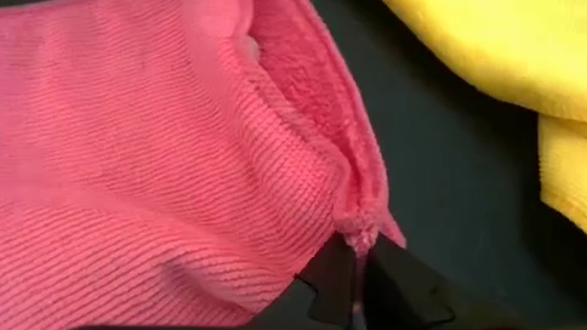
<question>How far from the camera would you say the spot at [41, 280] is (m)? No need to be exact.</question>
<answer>0.11 meters</answer>
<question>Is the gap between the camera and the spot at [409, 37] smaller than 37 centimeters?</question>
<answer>Yes</answer>
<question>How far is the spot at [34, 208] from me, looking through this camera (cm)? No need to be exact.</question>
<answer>12 centimeters</answer>
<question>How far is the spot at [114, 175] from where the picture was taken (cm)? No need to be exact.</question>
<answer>14 centimeters</answer>
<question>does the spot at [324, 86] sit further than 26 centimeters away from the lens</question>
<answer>No</answer>
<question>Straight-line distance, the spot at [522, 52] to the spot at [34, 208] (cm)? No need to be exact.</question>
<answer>18 centimeters</answer>
